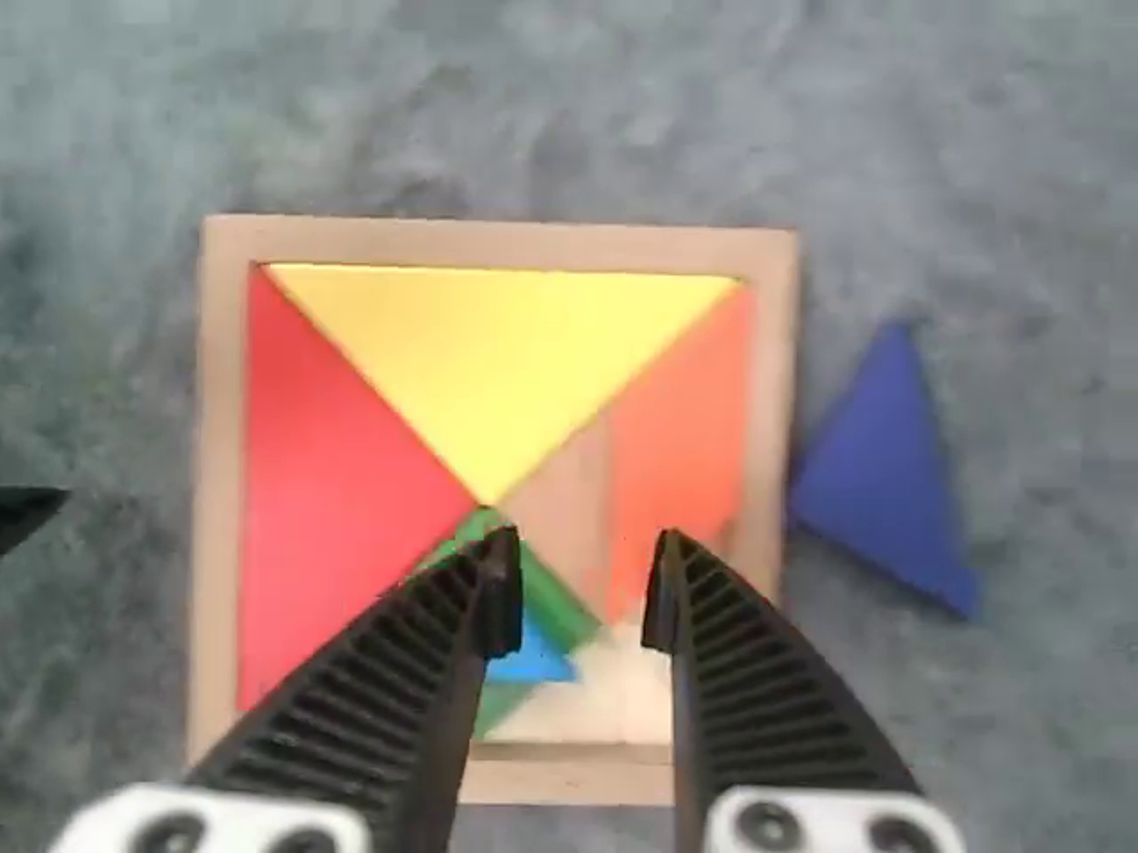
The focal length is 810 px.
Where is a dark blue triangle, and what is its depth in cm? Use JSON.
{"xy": [882, 470], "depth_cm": 16.6}
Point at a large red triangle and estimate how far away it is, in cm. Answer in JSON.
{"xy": [331, 489], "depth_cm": 16.9}
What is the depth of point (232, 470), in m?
0.169
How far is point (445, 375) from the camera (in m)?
0.168
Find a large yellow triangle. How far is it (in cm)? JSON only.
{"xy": [488, 345], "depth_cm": 16.8}
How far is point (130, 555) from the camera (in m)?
0.177
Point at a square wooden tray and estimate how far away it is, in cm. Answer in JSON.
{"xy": [777, 407], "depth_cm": 16.5}
